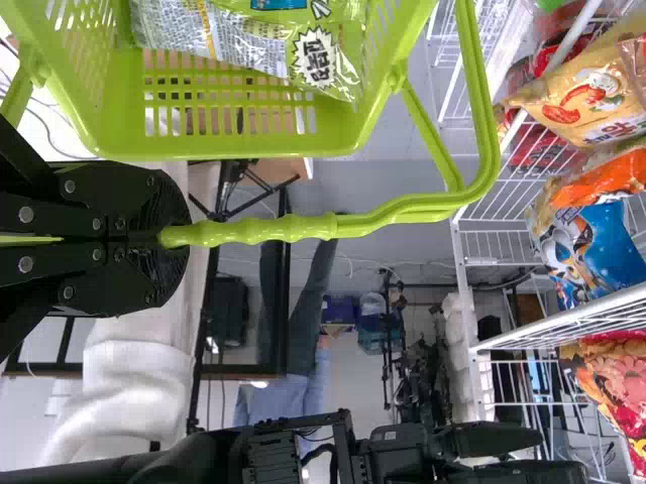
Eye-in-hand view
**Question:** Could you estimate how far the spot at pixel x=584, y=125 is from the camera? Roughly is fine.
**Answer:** 0.46 m

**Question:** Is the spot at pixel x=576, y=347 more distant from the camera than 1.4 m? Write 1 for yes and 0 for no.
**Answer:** 0

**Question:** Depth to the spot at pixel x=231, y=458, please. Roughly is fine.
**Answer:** 0.35 m

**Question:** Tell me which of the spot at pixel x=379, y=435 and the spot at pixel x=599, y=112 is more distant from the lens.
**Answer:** The spot at pixel x=599, y=112

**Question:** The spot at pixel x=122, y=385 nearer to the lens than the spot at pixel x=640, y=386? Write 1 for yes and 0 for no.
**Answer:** 0

